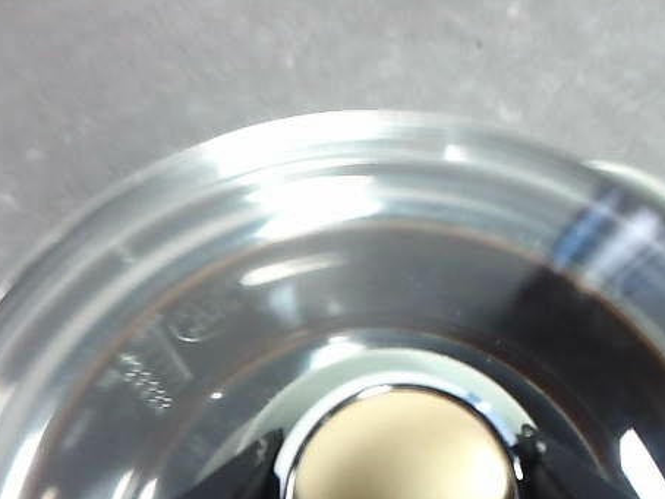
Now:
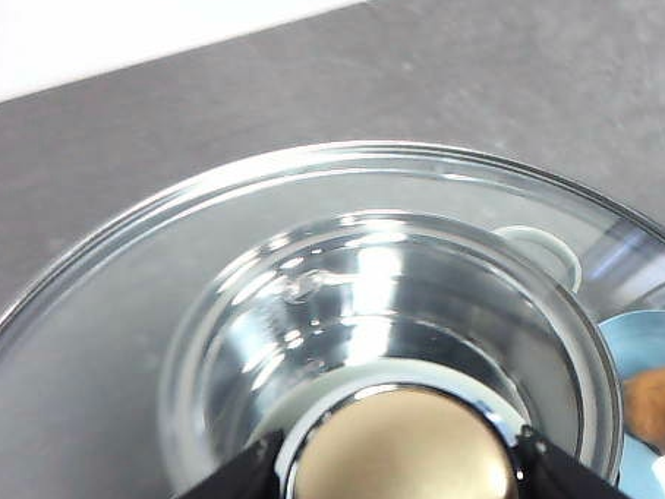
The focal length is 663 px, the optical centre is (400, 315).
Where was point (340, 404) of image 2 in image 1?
moved
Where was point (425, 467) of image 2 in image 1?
moved
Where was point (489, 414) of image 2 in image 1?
moved
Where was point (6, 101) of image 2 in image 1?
out of view
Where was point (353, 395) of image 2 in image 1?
moved
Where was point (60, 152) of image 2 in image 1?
out of view
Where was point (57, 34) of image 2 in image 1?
out of view
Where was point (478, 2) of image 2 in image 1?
out of view
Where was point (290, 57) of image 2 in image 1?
out of view
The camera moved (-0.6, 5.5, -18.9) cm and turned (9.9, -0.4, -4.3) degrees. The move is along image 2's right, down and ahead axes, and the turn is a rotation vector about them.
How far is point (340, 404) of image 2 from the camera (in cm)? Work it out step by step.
Same point in image 1: it moved, so can't triangulate
Depth ~ 11.2 cm
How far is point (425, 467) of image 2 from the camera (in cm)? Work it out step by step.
Same point in image 1: it moved, so can't triangulate
Depth ~ 10.6 cm
